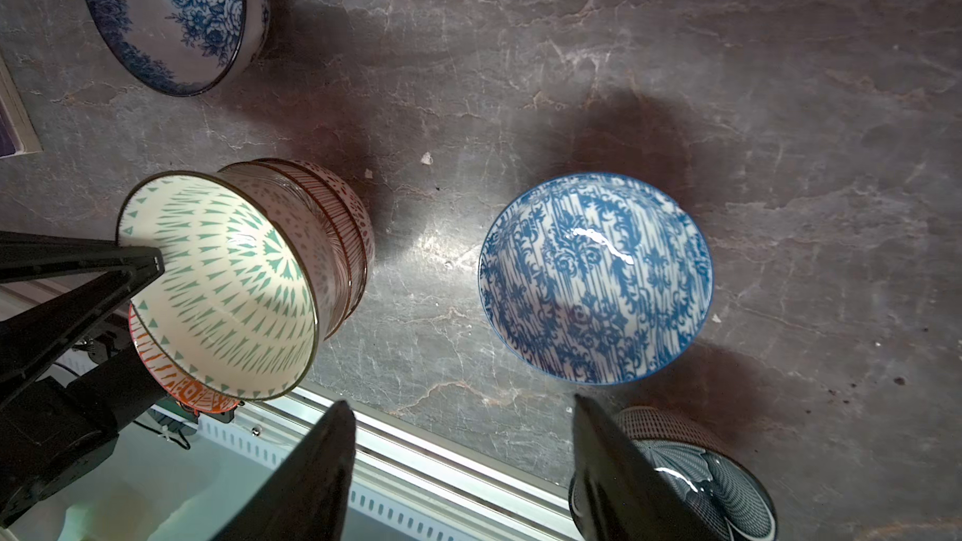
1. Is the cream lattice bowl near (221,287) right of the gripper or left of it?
Left
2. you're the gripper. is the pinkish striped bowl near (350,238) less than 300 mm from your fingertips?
Yep
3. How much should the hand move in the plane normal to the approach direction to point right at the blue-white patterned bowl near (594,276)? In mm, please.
89 mm to the right, then 49 mm down
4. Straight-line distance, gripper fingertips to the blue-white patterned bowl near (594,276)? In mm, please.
167 mm
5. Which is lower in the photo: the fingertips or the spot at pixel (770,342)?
The fingertips
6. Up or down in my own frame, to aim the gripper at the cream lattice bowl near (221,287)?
Down
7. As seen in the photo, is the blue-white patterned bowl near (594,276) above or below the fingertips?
Above
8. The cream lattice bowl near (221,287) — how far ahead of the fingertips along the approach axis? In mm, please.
120 mm
